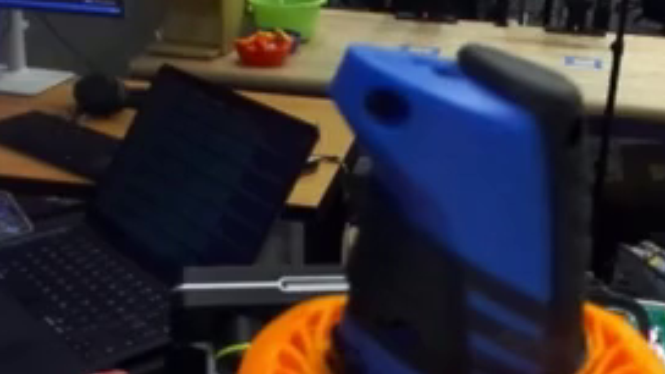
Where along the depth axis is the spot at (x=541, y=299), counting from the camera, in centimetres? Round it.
10cm from the camera.
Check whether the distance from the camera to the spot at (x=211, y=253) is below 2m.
yes
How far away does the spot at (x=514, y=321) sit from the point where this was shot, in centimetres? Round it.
Roughly 10cm from the viewpoint.
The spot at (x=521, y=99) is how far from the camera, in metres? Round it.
Looks like 0.10m.
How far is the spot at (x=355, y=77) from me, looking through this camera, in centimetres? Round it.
The depth is 11cm.
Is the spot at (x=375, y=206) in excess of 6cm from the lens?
yes
